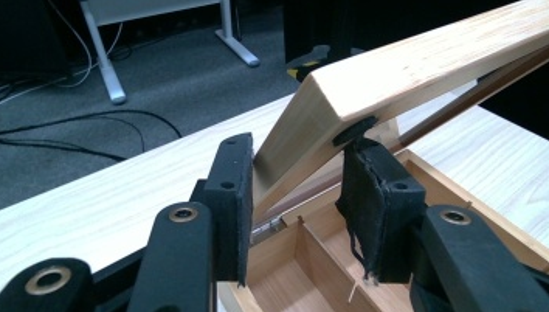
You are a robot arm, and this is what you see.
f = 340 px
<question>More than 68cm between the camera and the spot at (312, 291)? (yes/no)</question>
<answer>No</answer>
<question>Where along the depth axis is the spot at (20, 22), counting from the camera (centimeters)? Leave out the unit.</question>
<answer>148.5</answer>
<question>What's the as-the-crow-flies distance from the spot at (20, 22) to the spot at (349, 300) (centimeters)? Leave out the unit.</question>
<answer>186.2</answer>
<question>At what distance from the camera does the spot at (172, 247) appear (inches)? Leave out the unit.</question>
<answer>2.4</answer>
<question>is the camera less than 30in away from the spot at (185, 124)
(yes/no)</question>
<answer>No</answer>
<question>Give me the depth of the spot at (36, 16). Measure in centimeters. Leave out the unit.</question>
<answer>146.8</answer>
